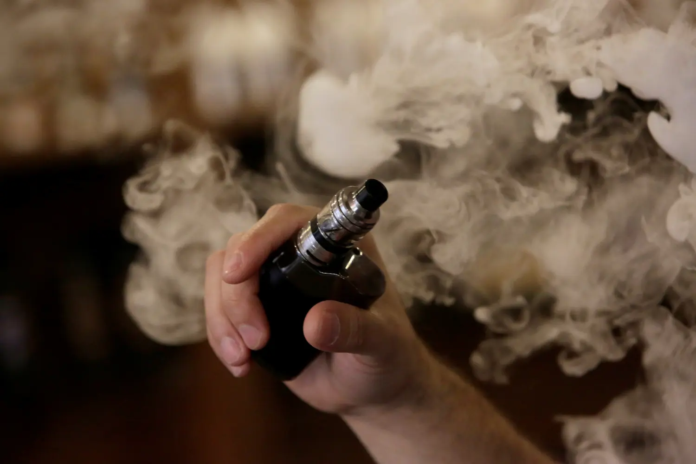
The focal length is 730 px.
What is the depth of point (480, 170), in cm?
47.2
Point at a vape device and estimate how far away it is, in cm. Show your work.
Position in the image: (319, 274)
Endpoints: (265, 368), (375, 180)
Size in pixels = sqrt((375 - 265)**2 + (368 - 180)**2) = 218 px
Actual size ~ 11.8 cm
Depth = focal length * actual size / size in pixels = 730 * 11.8 / 218 = 39.5 cm
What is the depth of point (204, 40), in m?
0.574
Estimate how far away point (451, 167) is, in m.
0.482
